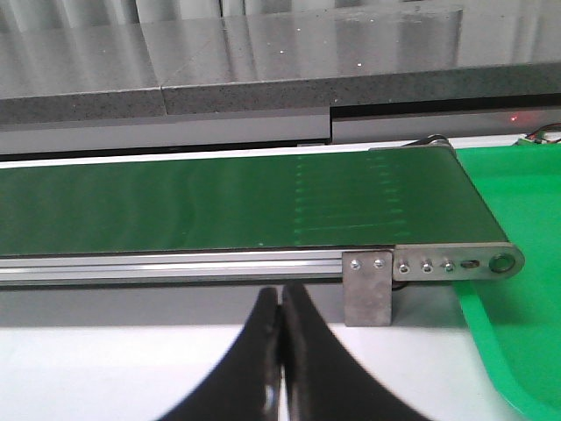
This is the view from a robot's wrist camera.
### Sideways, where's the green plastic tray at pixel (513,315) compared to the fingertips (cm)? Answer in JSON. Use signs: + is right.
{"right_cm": 16.3}

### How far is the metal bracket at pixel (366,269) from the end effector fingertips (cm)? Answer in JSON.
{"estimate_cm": 18.1}

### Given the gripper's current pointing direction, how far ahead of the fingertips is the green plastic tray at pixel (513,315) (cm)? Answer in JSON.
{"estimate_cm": 15.6}

